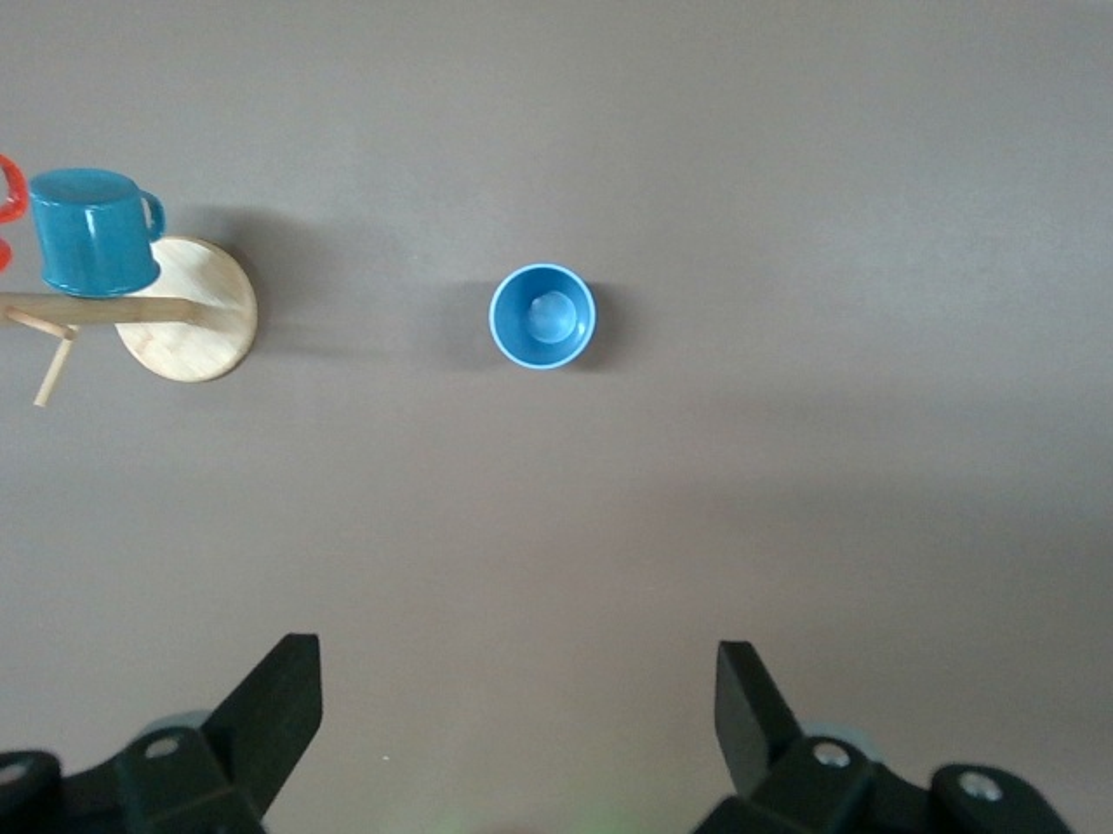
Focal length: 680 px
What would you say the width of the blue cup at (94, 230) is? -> 8.7 cm.
